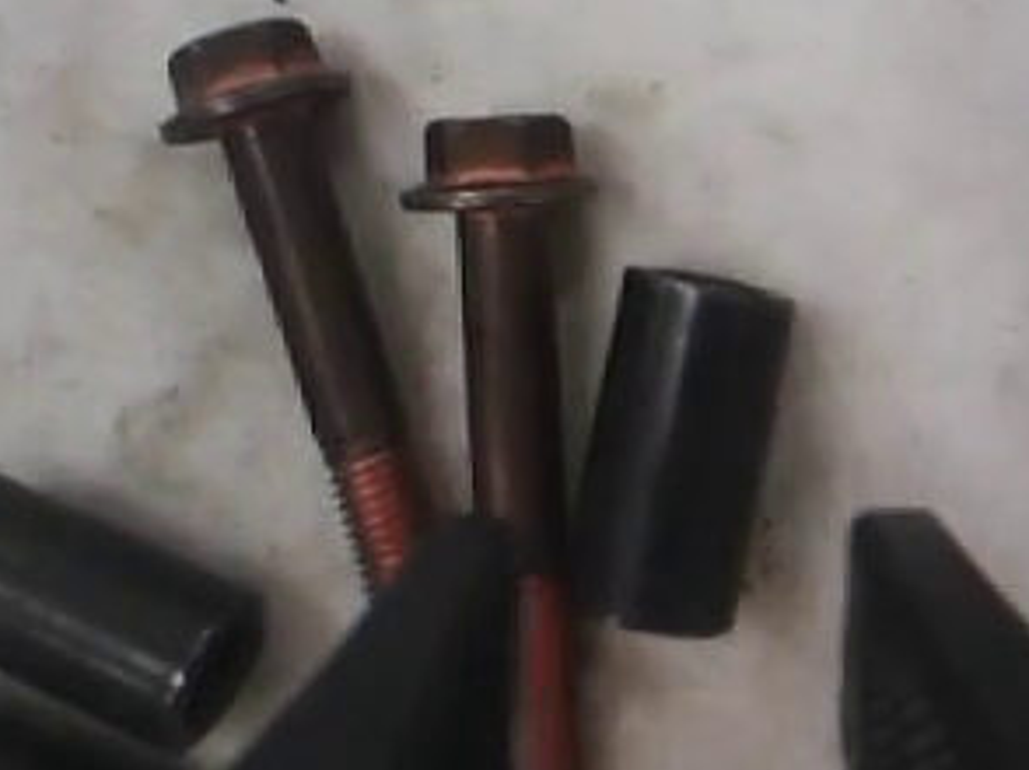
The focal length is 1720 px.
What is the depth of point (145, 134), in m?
0.20
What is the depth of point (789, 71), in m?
0.18
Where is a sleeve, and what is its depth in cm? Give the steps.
Position in the image: (684, 442)
Endpoints: (640, 632), (713, 279)
Apparent span = √((713 - 640)² + (632 - 279)²) = 360 px
True span ≈ 3.5 cm
Depth = focal length · true span / apparent span = 1720 · 3.5 / 360 = 16.7 cm
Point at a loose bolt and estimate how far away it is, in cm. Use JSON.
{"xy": [502, 362], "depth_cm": 17.7}
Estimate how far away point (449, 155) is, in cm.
17.5
